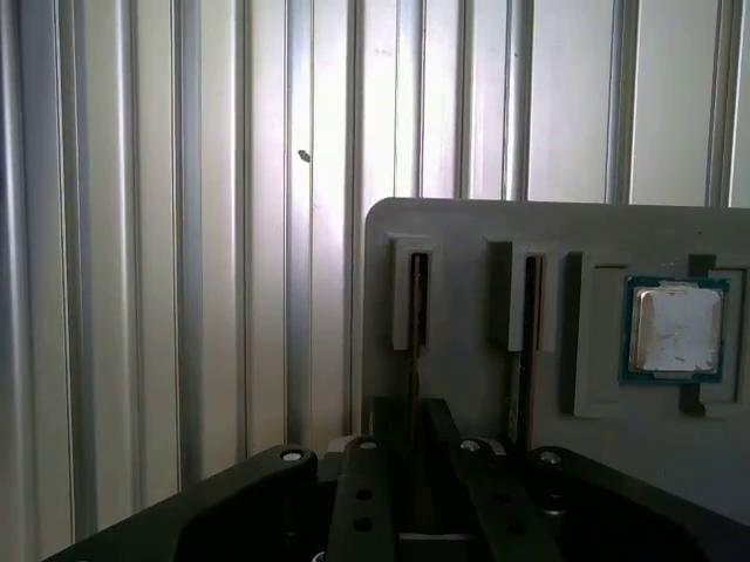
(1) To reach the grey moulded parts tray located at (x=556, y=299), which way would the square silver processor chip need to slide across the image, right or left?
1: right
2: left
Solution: 2
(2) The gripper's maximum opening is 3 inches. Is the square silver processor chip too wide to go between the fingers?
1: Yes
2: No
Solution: 2
